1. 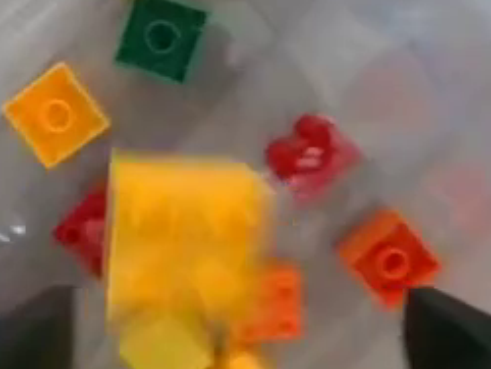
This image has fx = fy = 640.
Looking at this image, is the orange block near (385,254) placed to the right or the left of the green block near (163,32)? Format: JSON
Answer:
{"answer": "right"}
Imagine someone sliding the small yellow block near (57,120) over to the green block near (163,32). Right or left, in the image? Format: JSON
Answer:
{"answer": "right"}
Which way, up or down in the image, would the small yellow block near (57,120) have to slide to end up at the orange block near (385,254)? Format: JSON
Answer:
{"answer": "down"}
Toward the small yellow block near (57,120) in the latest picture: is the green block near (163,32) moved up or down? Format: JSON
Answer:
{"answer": "down"}
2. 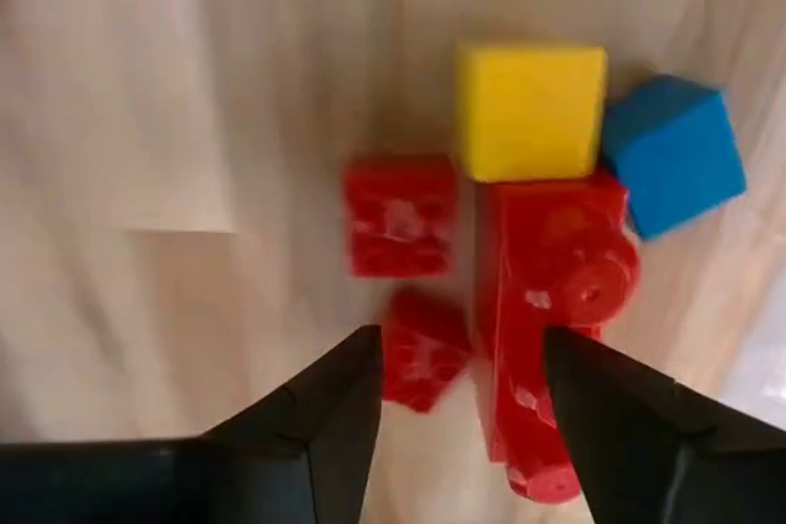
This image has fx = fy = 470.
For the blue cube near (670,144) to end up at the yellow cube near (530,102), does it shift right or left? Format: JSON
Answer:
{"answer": "left"}
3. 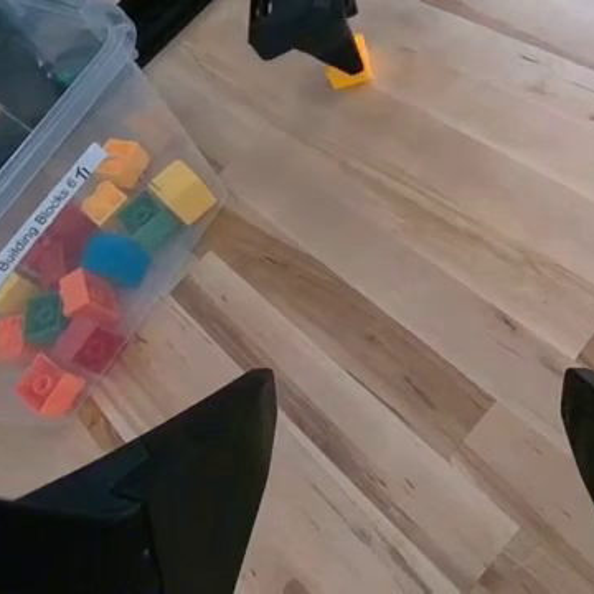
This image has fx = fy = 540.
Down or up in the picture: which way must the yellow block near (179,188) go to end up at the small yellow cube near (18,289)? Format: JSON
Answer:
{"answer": "down"}
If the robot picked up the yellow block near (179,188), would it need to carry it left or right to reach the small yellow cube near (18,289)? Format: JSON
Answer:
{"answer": "left"}
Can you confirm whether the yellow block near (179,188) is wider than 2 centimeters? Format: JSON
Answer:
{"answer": true}
